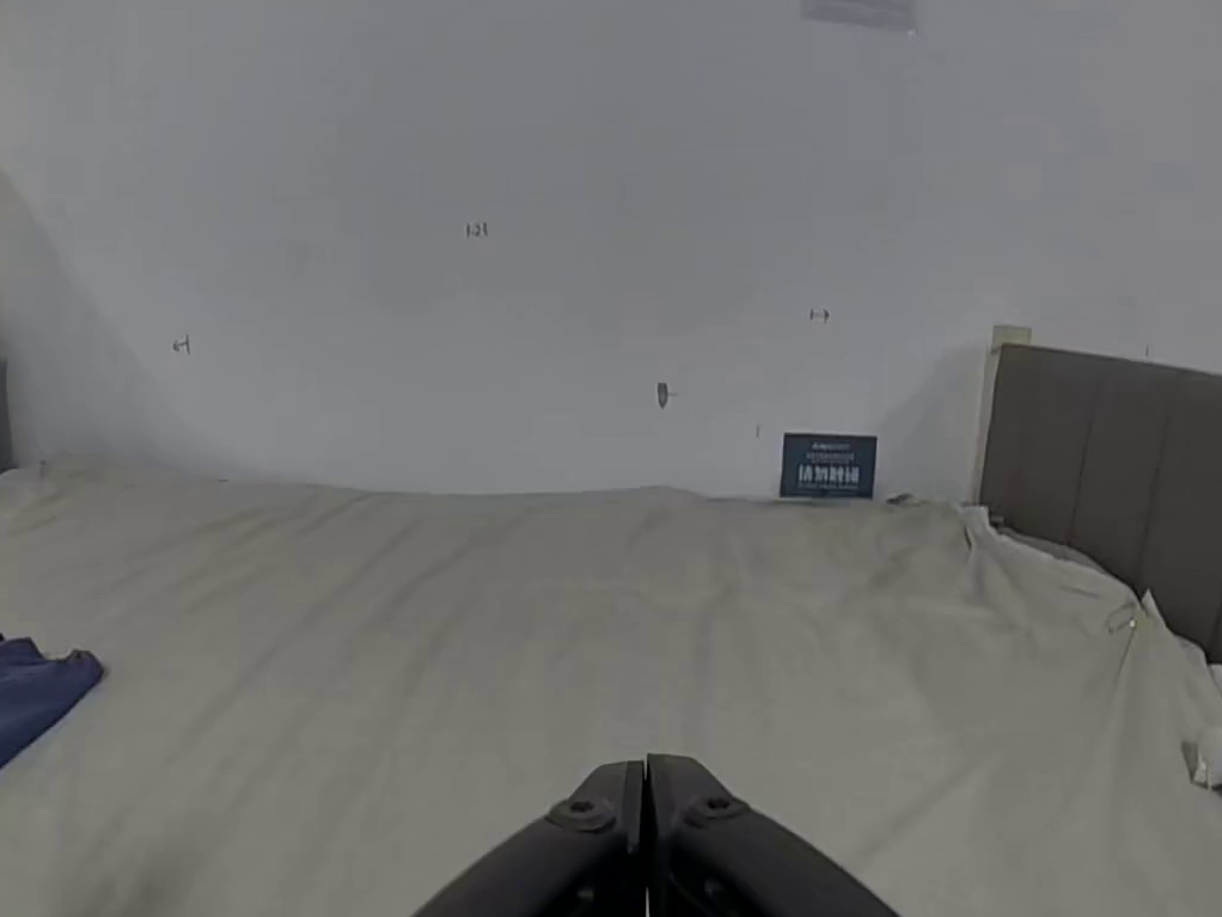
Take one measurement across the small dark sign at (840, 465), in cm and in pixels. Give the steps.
Physical size: about 17.8 cm
Opposite edges: (781, 464), (875, 467)
Size in pixels = sqrt((875 - 781)^2 + (467 - 464)^2) = 94 px
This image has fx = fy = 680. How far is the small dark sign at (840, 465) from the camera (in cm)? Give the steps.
Distance = focal length * physical size / size in pixels = 680 * 17.8 / 94 = 128.8 cm
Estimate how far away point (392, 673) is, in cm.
55.4
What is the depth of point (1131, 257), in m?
1.12
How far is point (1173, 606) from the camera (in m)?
0.58
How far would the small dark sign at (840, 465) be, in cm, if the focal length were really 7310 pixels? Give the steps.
Distance = focal length * physical size / size in pixels = 7310 * 17.8 / 94 = 1384.2 cm
